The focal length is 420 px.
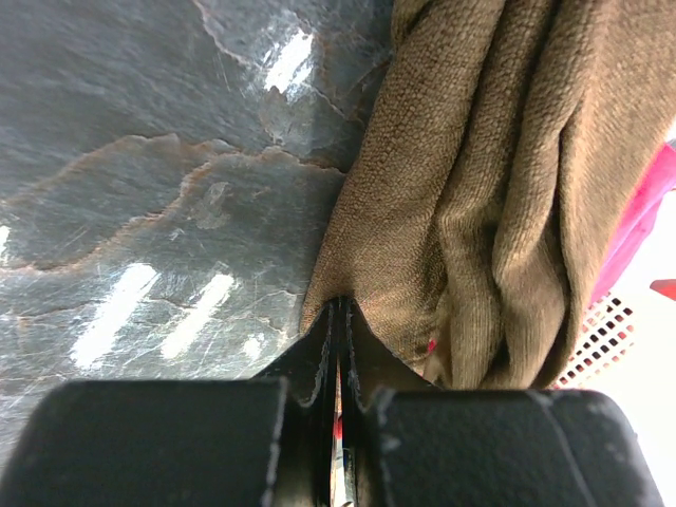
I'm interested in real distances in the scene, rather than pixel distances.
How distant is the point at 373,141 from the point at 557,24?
1.63 inches

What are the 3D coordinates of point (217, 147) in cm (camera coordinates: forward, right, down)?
(7.8, -2.4, -2.0)

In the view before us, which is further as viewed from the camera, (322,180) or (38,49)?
(322,180)

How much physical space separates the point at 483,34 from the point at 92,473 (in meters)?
0.088

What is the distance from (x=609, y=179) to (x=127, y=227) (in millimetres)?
112

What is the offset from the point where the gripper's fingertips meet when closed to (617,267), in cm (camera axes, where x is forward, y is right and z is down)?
(19.5, 23.2, -0.8)

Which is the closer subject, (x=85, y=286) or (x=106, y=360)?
(x=85, y=286)

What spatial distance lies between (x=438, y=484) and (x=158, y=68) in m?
0.065

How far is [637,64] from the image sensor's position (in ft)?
0.282

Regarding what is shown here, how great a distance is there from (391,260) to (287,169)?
0.144 feet

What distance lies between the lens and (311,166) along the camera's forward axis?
97mm

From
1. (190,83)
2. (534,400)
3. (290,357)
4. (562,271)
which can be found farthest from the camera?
(562,271)

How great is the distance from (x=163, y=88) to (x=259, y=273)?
6.0 cm

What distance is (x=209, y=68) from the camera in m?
0.066

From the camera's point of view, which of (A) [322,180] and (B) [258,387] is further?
(A) [322,180]

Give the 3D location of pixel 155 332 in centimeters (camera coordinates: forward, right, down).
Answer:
(10.9, -5.0, 2.0)

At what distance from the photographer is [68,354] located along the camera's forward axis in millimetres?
96

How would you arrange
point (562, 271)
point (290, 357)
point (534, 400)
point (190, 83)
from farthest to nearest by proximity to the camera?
1. point (562, 271)
2. point (290, 357)
3. point (190, 83)
4. point (534, 400)

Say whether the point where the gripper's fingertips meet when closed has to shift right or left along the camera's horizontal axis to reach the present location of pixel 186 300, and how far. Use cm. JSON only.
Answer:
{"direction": "left", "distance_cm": 3.9}

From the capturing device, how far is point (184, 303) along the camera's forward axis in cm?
10.7

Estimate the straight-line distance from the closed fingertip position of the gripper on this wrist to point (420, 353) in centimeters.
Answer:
5.0

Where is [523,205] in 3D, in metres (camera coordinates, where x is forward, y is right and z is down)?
(0.096, 0.042, -0.012)

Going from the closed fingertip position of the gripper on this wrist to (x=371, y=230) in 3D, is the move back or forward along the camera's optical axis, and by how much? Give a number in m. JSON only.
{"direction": "back", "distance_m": 0.038}

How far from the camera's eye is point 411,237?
115 millimetres

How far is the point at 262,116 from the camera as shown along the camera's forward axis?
7.9 centimetres

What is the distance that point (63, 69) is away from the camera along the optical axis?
5.6 centimetres

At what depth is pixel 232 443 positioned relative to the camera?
0.031 m
